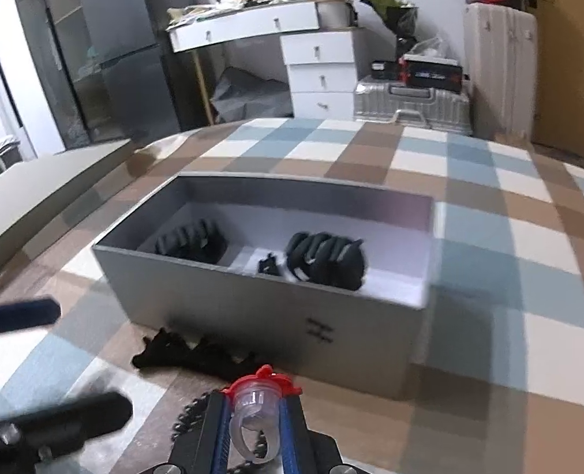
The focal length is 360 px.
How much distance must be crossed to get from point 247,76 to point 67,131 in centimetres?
157.9

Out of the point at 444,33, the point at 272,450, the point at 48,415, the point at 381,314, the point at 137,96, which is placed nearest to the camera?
the point at 48,415

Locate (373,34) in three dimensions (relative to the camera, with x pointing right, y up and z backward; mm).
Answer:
(469, 1151, -1729)

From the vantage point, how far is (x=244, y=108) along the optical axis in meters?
1.88

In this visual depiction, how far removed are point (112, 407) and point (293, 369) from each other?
0.10m

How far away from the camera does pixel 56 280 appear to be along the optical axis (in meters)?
0.28

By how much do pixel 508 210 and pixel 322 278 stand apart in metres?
0.23

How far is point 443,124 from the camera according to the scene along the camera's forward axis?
1.29 metres

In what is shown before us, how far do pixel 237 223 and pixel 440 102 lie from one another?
127.5cm

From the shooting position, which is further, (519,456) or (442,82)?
(442,82)

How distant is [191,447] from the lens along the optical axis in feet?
0.25

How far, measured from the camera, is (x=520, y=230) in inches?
10.86

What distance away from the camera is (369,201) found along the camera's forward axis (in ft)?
0.71

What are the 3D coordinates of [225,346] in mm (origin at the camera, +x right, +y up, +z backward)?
(-37, -61, -188)

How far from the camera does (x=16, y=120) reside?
241.9cm

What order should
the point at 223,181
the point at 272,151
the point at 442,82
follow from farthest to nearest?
the point at 442,82, the point at 272,151, the point at 223,181

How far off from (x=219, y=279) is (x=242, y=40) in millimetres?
2307

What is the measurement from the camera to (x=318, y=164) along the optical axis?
40.9cm

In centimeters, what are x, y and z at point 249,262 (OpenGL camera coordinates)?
(-3.1, -1.8, -25.6)

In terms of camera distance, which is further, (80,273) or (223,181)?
(80,273)

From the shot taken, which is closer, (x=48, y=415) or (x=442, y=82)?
(x=48, y=415)

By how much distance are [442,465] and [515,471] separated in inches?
1.57

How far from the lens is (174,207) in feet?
0.84
